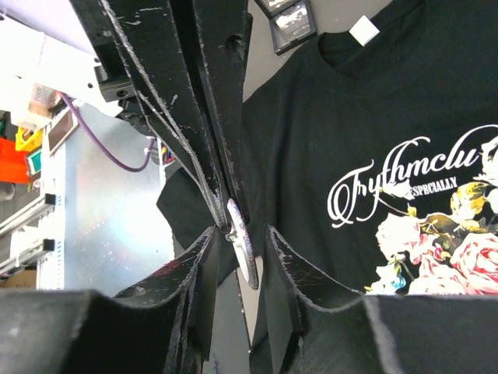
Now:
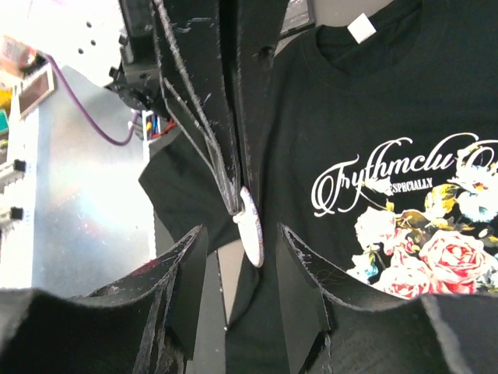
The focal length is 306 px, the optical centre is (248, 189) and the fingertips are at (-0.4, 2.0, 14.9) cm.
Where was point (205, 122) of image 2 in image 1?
[176, 128]
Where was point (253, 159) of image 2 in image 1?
[237, 166]
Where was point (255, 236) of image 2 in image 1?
[245, 253]
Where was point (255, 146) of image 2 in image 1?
[237, 150]
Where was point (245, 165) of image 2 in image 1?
[228, 173]
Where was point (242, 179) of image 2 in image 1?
[228, 190]
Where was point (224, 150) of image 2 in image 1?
[201, 158]
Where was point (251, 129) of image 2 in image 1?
[229, 132]
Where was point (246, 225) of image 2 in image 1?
[238, 243]
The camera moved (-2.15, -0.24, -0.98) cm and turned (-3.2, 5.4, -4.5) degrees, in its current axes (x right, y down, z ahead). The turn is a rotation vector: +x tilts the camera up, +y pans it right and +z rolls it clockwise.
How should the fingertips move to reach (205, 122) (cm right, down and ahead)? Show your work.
Same point in image 1: (176, 128)
Lens distortion: small
With the camera's turn undone = (176, 128) rotated by (3.2, -5.4, 4.5) degrees = (150, 101)
Disparity in x = 150 - 205 = -55 px
Pixels from centre = 150 - 248 = -98 px
Depth = (focal length * move right - pixels from centre * move ahead) / disparity = (306 * (-2.15) - (-98) * (-0.98)) / (-55) = (-657.9 - 96.04) / (-55) = -753.94 / (-55) = 13.7 cm
Right of the camera = (x - centre x) * depth / focal length = (205 - 248) * 13.7 / 306 = -1.9 cm
Down from the camera = (y - centre y) * depth / focal length = (122 - 189) * 13.7 / 306 = -3.0 cm
From the fingertips = (right, down, depth) - fingertips = (-1.9, -3.0, 13.7) - (-0.4, 2.0, 14.9) = (-1.5, -5.0, -1.2) cm
Between the fingers? no
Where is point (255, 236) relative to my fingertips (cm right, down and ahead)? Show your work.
Same point in image 1: (245, 253)
Lens distortion: small
With the camera's turn undone = (245, 253) rotated by (3.2, -5.4, 4.5) degrees = (212, 234)
Disparity in x = 212 - 255 = -43 px
Pixels from centre = 212 - 248 = -36 px
Depth = (focal length * move right - pixels from centre * move ahead) / disparity = (306 * (-2.15) - (-36) * (-0.98)) / (-43) = (-657.9 - 35.28) / (-43) = -693.18 / (-43) = 16.1 cm
Right of the camera = (x - centre x) * depth / focal length = (255 - 248) * 16.1 / 306 = 0.4 cm
Down from the camera = (y - centre y) * depth / focal length = (236 - 189) * 16.1 / 306 = 2.5 cm
From the fingertips = (right, down, depth) - fingertips = (0.4, 2.5, 16.1) - (-0.4, 2.0, 14.9) = (0.8, 0.5, 1.2) cm
Between the fingers? maybe
